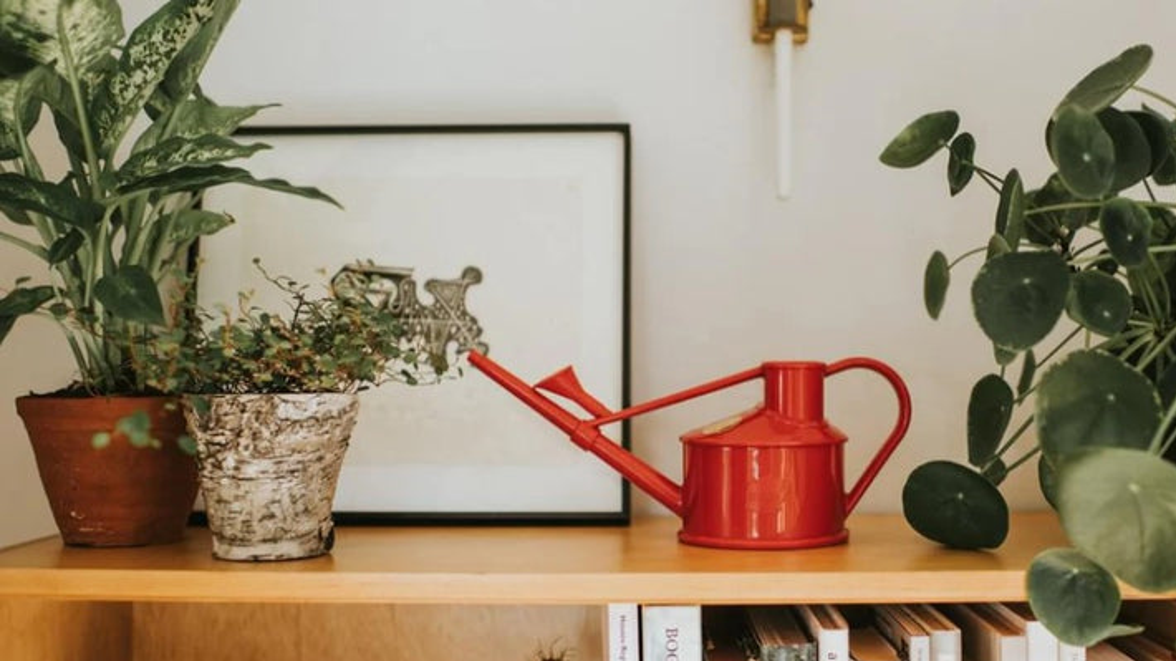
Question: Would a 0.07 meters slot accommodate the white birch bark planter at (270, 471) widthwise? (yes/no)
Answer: No.

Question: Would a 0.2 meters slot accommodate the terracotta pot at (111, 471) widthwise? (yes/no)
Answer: Yes.

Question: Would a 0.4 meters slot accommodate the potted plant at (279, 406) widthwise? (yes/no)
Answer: Yes.

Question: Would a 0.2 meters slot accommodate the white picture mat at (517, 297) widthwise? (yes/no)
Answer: No.

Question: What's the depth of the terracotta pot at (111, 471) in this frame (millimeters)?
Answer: The terracotta pot at (111, 471) sits about 1115 millimeters away.

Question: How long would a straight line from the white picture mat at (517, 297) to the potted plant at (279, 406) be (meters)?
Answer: Straight line: 0.287 meters.

